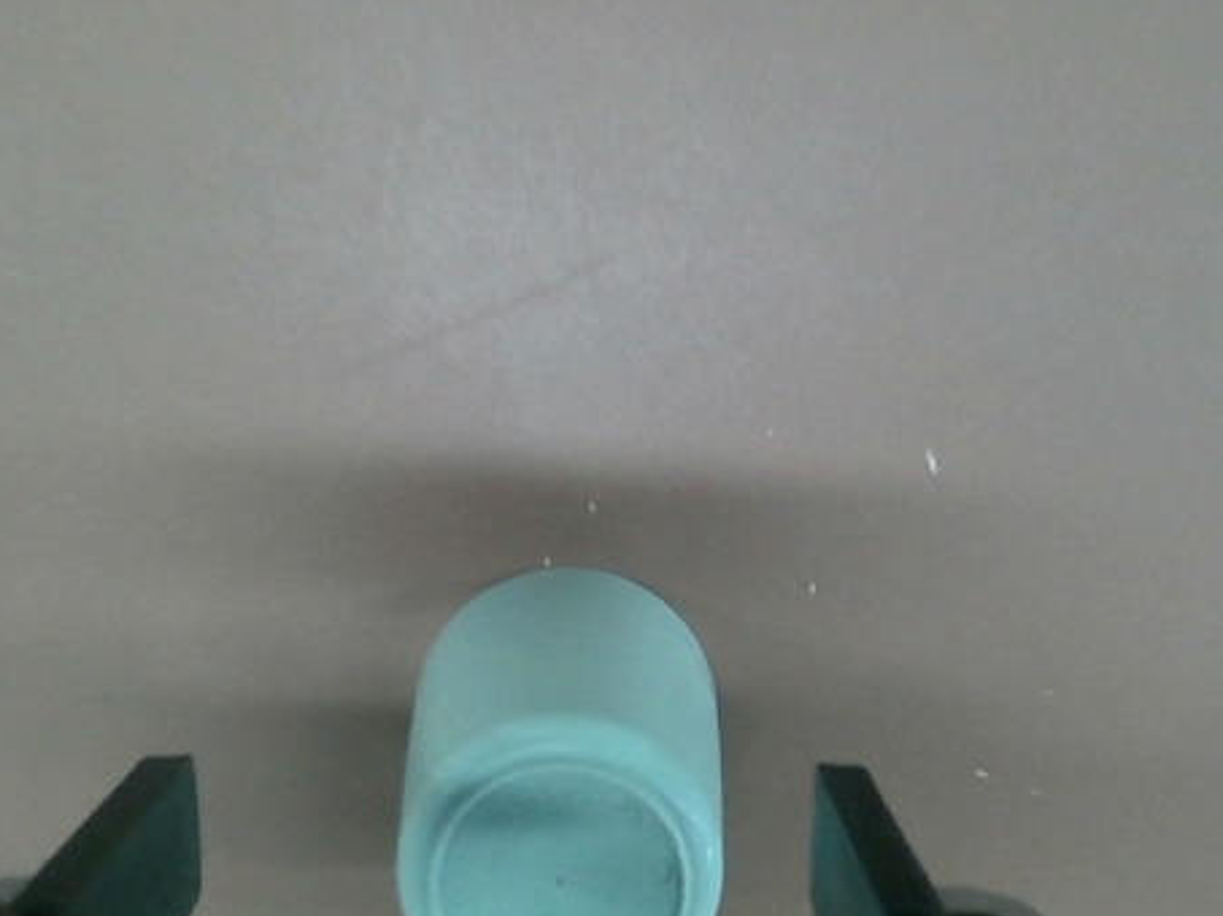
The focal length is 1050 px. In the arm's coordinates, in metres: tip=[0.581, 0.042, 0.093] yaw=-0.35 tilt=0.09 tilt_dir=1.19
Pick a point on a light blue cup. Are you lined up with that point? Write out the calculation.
Light blue cup: pixel (562, 782)
Where the gripper would land: (520, 758)
Gap right in the picture ~ 0.007 m
Gap up in the picture ~ -0.004 m
Picture right, in the arm's axes = (cos(yaw), sin(yaw)) = (cos(-0.35), sin(-0.35)) = (0.939, -0.343)
Picture up, in the arm's axes = (-sin(yaw), cos(yaw)) = (0.343, 0.939)
Move = gap right * picture right + gap up * picture up = 0.007 * (0.939, -0.343) + (-0.004) * (0.343, 0.939) = (0.005, -0.006) m
Target = tip + move = (0.581, 0.042) + (0.005, -0.006) = (0.586, 0.036) m
Length of the move = sqrt(0.005**2 + (-0.006)**2) = 0.008 m
Lined up (within 0.02 m)? 0.008 < 0.02, so yes
